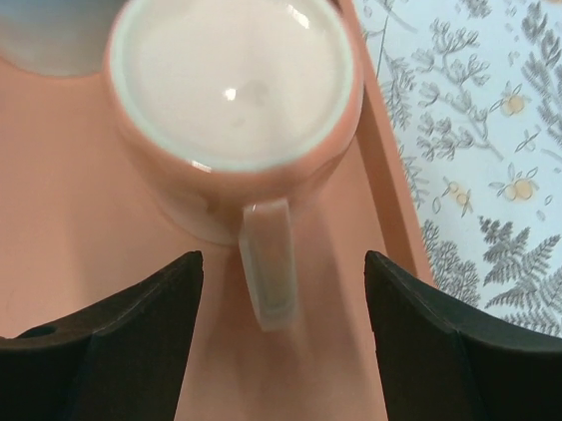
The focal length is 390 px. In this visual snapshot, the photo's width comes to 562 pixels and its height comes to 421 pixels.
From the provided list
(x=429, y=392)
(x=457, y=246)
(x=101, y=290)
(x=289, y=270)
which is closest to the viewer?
(x=429, y=392)

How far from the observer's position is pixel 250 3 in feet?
0.394

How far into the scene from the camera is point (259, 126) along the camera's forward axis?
0.367 feet

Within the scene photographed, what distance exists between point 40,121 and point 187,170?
131 mm

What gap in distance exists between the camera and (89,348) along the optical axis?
67 millimetres

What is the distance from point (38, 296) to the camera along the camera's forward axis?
177 millimetres

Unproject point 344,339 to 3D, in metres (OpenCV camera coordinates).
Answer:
(0.031, 0.063, 0.192)

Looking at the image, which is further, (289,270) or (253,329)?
(253,329)

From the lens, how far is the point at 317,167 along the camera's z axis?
0.116 meters

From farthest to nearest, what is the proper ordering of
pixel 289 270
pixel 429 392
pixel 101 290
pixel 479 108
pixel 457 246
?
1. pixel 479 108
2. pixel 457 246
3. pixel 101 290
4. pixel 289 270
5. pixel 429 392

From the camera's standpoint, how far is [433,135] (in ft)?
0.787

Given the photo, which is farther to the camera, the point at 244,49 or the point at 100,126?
the point at 100,126

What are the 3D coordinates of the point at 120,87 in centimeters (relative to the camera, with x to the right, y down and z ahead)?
(-4.4, -3.4, 10.8)

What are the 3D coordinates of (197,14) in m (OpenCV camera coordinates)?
(-0.025, -0.059, 0.117)

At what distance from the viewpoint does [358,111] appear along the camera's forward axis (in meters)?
0.124

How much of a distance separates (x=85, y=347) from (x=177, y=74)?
78 mm

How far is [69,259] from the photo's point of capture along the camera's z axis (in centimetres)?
18.2

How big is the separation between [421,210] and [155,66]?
0.563 ft

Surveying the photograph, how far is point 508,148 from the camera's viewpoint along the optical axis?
0.245 m

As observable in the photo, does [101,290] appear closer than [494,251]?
Yes

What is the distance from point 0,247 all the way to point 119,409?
14.2 cm

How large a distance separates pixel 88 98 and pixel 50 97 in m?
0.018

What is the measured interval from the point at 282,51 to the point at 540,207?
0.681 feet
